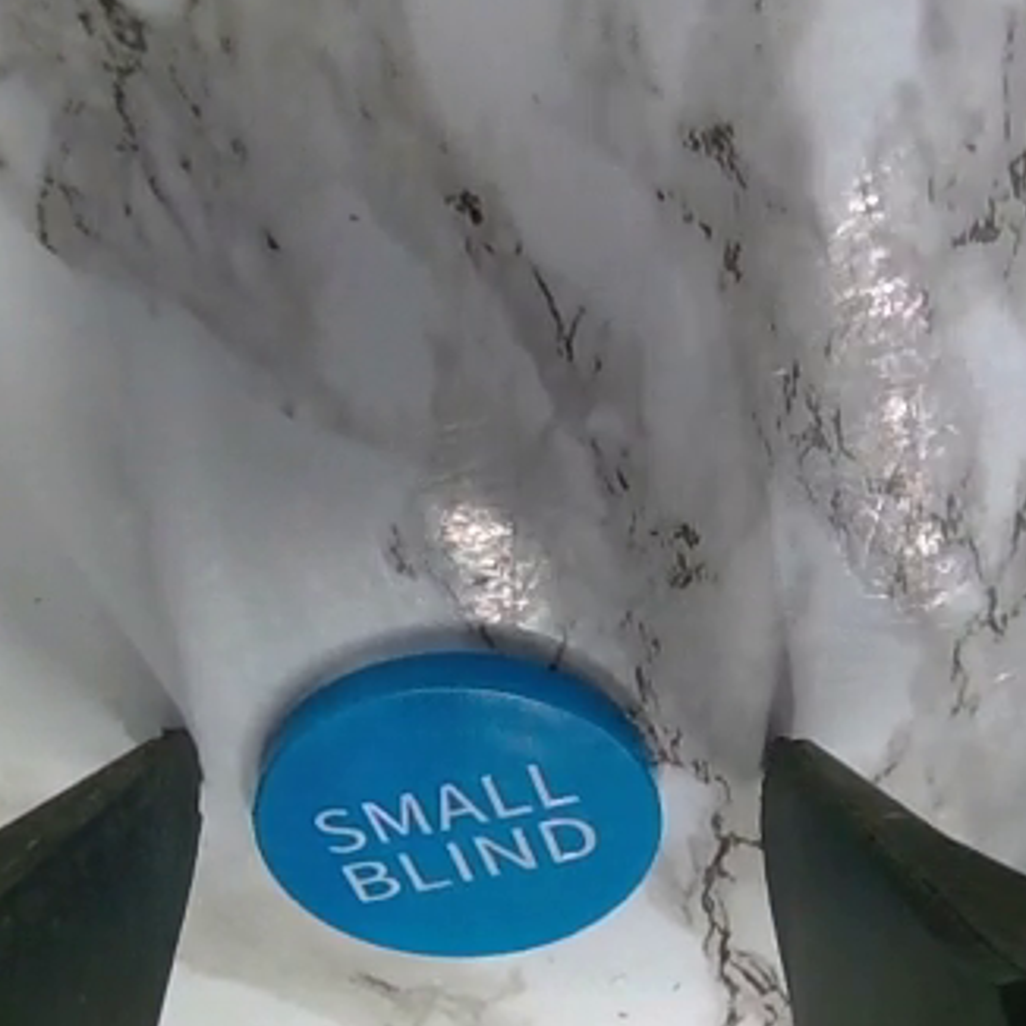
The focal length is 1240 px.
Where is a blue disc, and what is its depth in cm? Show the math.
Location: (457, 800)
Edge pixels: (256, 804), (659, 804)
Apparent size = 659 - 256 = 403 px
Actual size ≈ 4.8 cm
Depth = focal length * actual size / apparent size = 1240 * 4.8 / 403 = 14.8 cm
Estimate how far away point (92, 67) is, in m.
0.100
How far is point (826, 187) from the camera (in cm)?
10.8
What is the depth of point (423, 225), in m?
0.109
